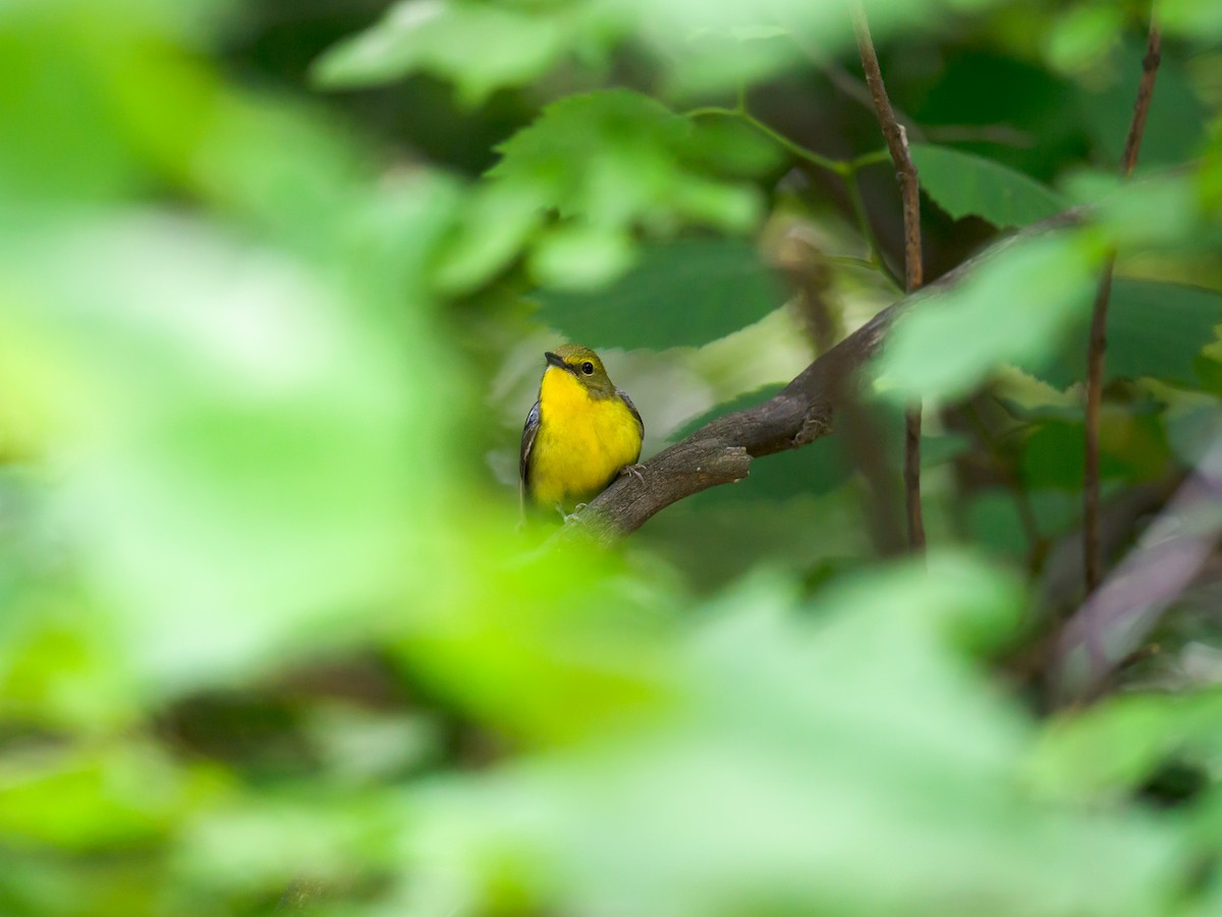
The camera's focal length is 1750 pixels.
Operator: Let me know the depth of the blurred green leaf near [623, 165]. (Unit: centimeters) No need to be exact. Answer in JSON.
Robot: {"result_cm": 67}
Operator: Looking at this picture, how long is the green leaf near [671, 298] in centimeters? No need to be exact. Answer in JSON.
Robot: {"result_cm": 11}
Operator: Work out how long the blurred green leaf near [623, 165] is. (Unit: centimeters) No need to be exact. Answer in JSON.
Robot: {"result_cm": 10}
